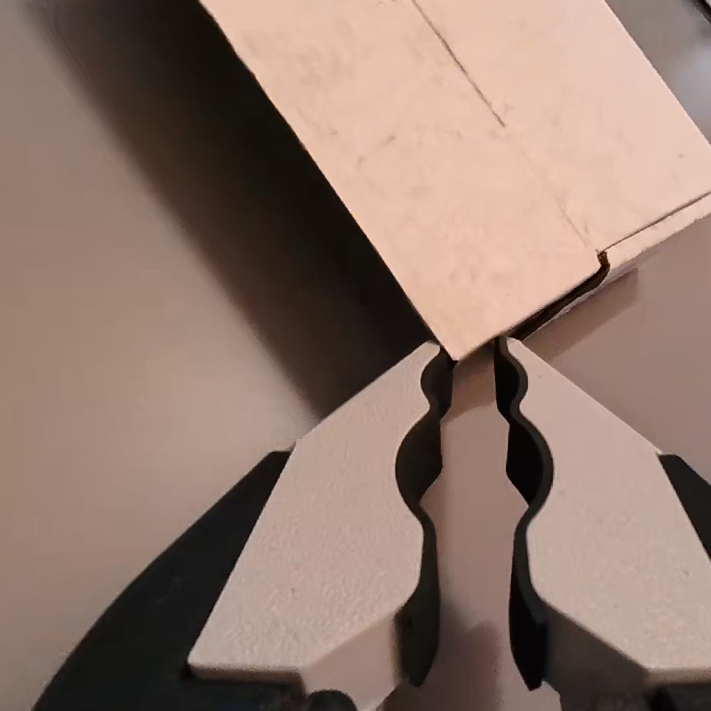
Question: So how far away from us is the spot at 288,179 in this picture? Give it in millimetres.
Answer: Close to 188 mm.

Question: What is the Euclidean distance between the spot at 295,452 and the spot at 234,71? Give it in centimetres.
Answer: Just about 14.8 cm.

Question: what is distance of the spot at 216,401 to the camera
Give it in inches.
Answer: Estimated at 5.9 in.

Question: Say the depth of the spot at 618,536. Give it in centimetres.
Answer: Somewhere near 7.1 cm.

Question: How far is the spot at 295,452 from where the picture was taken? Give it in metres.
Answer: The spot at 295,452 sits about 0.097 m away.

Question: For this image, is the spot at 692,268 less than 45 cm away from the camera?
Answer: Yes.

